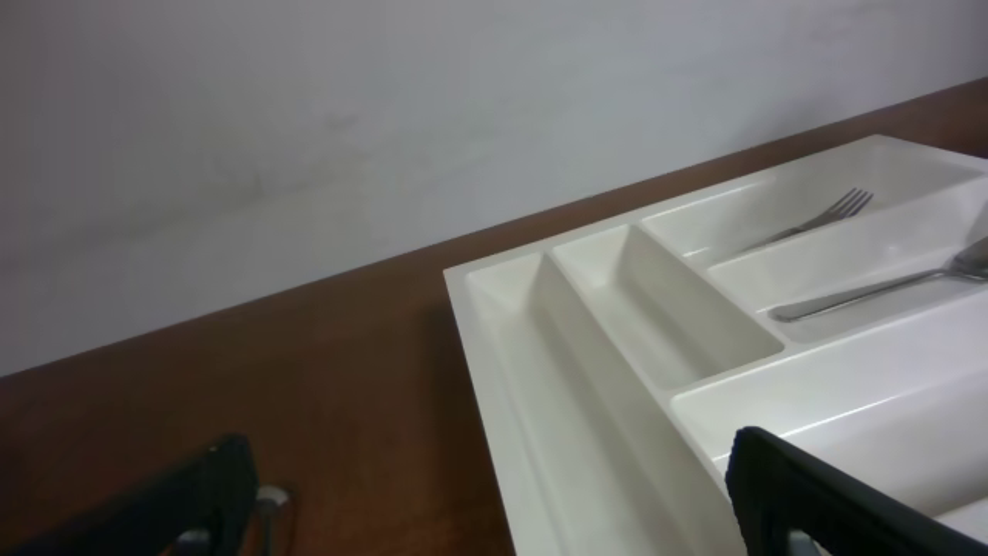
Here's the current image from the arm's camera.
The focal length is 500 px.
Q1. Tell the distance of the fingers tips to the utensil seen at 962,267.
A1. 435 millimeters

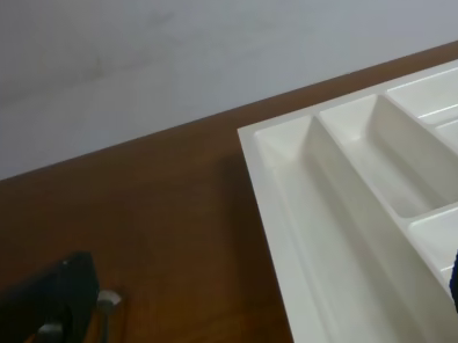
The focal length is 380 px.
Q2. Tell the distance of the fingers tips to the tray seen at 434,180.
A2. 293 millimeters

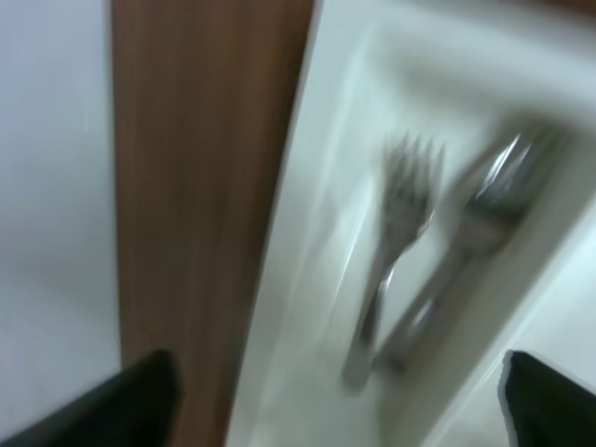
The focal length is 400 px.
Q3. Tell the distance of the fingers tips to the utensil seen at 519,160.
A3. 136 millimeters

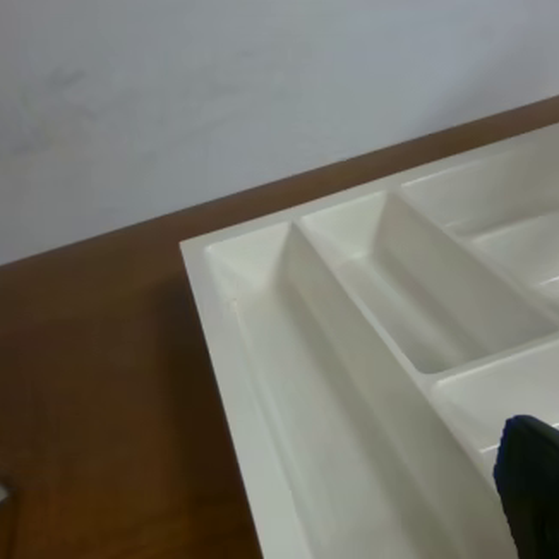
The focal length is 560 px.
Q4. Tell the distance of the fingers tips to the tray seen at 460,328.
A4. 298 millimeters

